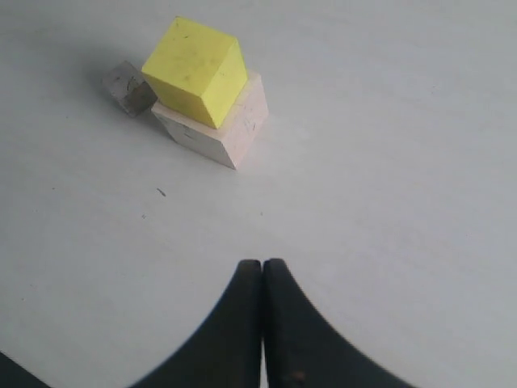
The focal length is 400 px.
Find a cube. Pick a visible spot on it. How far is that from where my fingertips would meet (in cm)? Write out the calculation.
Where the fingertips would meet: pixel (262, 290), depth: about 12.0 cm
Cube: pixel (196, 73), depth: about 32.0 cm
Ahead = object depth - fingertip depth = 32.0 - 12.0 = 20.0 cm
Right of the fingertips: about -5.0 cm
Down from the fingertips: about -11.8 cm
Straight-line distance = sqrt(ahead^2 + right^2 + down^2) = sqrt(20.0^2 + (-5.0)^2 + (-11.8)^2) = 23.8 cm
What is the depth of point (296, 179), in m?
0.424
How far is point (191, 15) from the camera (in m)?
0.518
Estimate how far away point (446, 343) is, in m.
0.353
